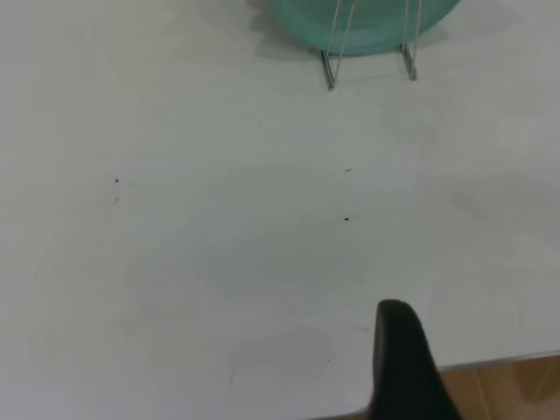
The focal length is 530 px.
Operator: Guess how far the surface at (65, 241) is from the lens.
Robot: I'd estimate 471 millimeters.
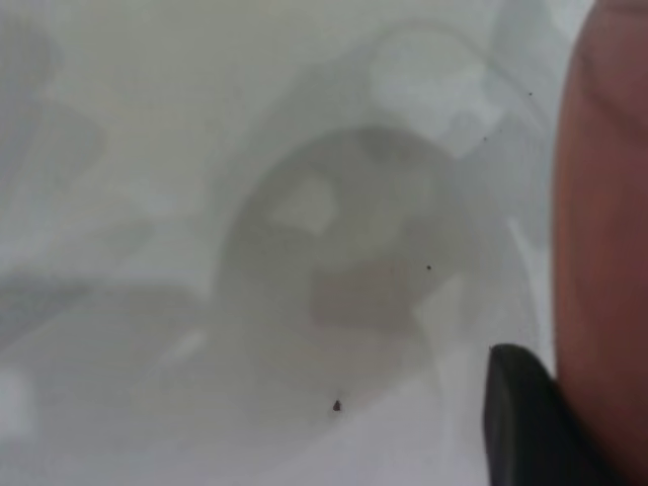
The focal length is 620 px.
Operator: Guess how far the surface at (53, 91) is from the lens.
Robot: I'd estimate 259 millimeters.
